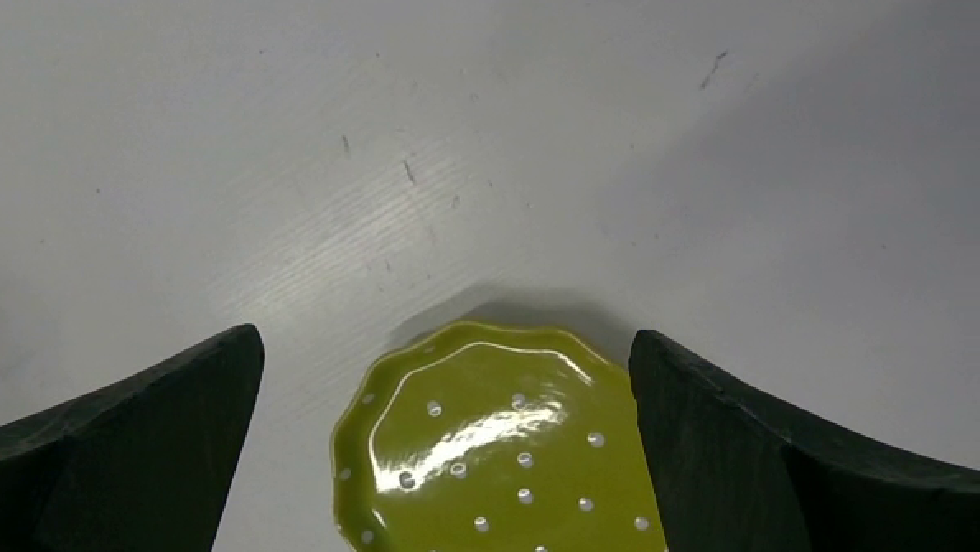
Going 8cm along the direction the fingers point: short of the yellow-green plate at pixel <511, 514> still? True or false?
False.

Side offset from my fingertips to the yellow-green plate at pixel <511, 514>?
29mm right to line up with the yellow-green plate at pixel <511, 514>.

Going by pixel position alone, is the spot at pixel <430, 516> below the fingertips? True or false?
True.

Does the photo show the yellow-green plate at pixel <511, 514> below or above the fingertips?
In the photo, the yellow-green plate at pixel <511, 514> is below the fingertips.

